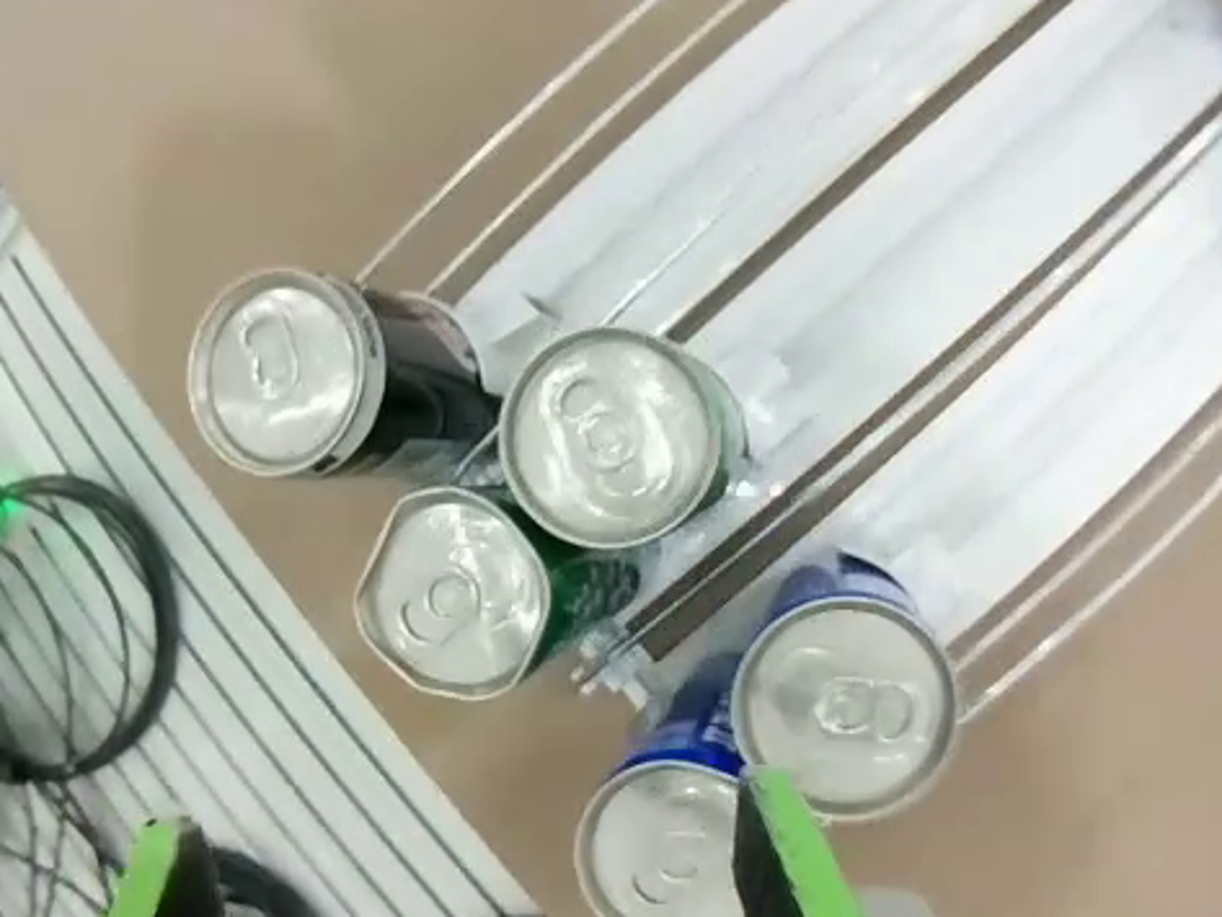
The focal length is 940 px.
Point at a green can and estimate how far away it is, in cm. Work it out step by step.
Location: (471, 595)
Opposite edges: (441, 693), (531, 519)
Size in the image = √((531 − 441)² + (693 − 519)²) = 196 px
True size ≈ 4.8 cm
Distance from the camera = focal length × true size / size in the image = 940 × 4.8 / 196 = 23.0 cm
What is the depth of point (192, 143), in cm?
40.2
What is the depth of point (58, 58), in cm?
42.7
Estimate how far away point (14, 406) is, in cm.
62.8
